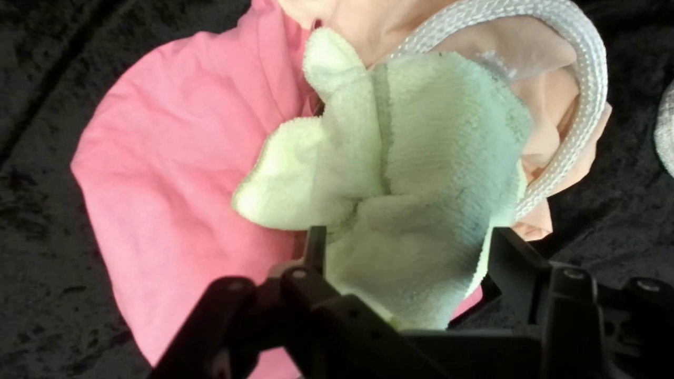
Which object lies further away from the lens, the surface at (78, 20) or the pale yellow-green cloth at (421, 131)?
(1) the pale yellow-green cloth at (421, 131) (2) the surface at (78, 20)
2
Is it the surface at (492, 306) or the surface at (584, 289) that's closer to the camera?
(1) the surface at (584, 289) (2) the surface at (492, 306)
1
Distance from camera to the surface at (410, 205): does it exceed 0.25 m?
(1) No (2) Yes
1
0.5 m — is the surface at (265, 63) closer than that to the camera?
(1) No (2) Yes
2
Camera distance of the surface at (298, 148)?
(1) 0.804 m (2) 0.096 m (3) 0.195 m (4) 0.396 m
3
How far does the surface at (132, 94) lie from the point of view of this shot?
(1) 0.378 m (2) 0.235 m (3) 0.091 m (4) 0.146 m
2
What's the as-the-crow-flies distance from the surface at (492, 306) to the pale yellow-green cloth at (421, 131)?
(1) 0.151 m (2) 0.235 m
2
